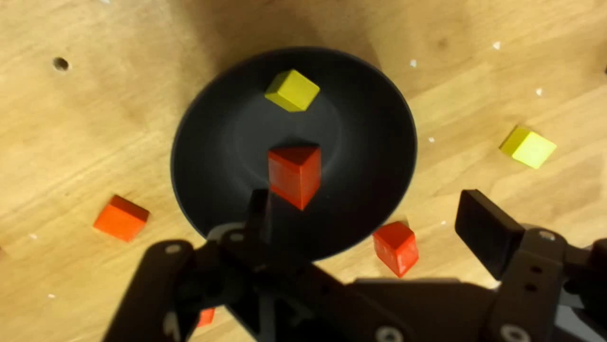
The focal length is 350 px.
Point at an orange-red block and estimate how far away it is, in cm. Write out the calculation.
Position in the image: (121, 221)
Edge pixels: (113, 235), (130, 202)
Apparent size = √((130 − 113)² + (235 − 202)²) = 37 px
Actual size ≈ 3.1 cm
Depth = focal length × actual size / apparent size = 350 × 3.1 / 37 = 29.3 cm
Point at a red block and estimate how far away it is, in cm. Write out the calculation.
Position in the image: (294, 162)
Edge pixels: (294, 147), (294, 205)
Apparent size = 205 − 147 = 58 px
Actual size ≈ 4.9 cm
Depth = focal length × actual size / apparent size = 350 × 4.9 / 58 = 29.6 cm
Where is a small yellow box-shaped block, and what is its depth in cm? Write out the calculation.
Position in the image: (291, 91)
Edge pixels: (274, 79), (310, 103)
Apparent size = √((310 − 274)² + (103 − 79)²) = 43 px
Actual size ≈ 3.1 cm
Depth = focal length × actual size / apparent size = 350 × 3.1 / 43 = 25.2 cm
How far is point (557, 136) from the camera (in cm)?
35.0
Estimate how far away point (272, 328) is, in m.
0.10
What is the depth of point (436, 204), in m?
0.37
